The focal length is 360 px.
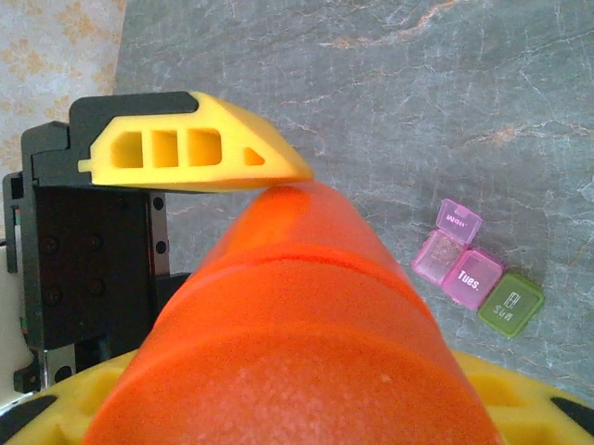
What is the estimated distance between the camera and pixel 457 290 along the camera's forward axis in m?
0.269

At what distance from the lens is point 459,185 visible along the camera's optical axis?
0.284 meters

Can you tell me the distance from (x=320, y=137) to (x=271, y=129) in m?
0.250

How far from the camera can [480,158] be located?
0.274 m

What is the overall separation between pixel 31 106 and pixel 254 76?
399mm

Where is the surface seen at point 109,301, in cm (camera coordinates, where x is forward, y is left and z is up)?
(13.5, 7.2, -3.1)

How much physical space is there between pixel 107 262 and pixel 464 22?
0.292m

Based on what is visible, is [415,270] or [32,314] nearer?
[32,314]

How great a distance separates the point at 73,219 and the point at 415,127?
258 mm

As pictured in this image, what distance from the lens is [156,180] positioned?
0.334 feet

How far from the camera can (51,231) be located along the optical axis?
0.382ft

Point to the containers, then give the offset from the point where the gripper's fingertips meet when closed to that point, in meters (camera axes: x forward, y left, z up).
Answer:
(473,274), offset (0.169, -0.125, -0.005)

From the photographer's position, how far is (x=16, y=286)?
0.400 feet

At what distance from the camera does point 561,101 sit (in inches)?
9.55

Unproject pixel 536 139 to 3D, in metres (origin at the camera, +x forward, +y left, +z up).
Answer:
(0.252, -0.166, 0.056)

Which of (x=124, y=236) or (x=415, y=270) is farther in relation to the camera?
(x=415, y=270)

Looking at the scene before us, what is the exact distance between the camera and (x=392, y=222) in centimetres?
31.8

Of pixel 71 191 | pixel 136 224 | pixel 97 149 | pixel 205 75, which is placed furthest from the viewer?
pixel 205 75
